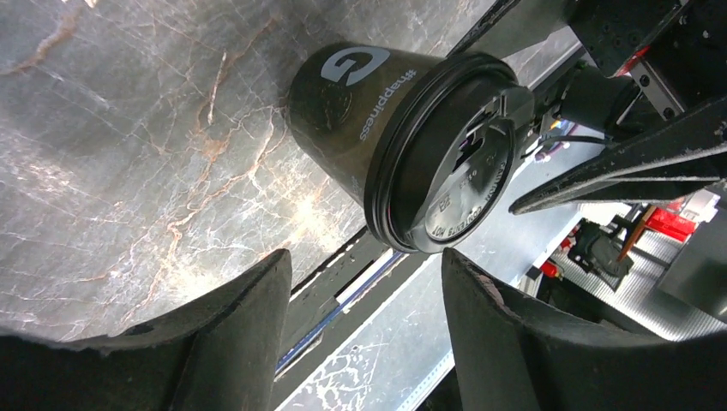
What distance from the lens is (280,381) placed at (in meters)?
0.33

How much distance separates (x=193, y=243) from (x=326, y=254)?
0.11 meters

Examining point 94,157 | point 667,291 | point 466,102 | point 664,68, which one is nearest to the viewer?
point 466,102

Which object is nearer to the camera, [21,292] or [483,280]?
[483,280]

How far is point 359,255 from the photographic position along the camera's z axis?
1.048 feet

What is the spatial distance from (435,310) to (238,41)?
1.432ft

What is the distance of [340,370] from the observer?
0.40 metres

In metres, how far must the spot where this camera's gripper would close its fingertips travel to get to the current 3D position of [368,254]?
0.18

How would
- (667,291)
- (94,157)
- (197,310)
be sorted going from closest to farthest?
(197,310) → (94,157) → (667,291)

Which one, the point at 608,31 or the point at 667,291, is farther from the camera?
the point at 667,291

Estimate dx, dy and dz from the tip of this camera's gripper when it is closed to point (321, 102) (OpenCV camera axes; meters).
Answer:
(-0.020, -0.065, 0.017)

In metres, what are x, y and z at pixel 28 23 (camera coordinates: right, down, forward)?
(-0.110, -0.059, 0.119)

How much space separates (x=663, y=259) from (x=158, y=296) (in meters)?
4.42

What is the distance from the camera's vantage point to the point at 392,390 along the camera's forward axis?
1.841 ft

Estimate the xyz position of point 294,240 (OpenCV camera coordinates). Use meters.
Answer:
(-0.052, 0.023, 0.255)

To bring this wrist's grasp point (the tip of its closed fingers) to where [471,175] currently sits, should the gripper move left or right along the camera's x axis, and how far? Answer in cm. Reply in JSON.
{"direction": "right", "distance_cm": 4.3}

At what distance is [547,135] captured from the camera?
47.6cm

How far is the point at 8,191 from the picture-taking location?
136 millimetres

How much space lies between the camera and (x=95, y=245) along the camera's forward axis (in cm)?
16.7

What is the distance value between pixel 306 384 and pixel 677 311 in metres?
4.29

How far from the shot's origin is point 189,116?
0.547 ft

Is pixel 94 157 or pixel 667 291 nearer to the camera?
pixel 94 157

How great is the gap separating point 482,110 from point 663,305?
14.527 feet

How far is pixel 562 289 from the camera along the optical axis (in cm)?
390.7

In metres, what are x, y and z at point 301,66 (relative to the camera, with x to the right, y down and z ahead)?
(-0.035, -0.073, 0.192)

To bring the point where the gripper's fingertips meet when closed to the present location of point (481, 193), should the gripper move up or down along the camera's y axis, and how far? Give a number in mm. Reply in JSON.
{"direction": "up", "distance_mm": 24}

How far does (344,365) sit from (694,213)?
768 mm
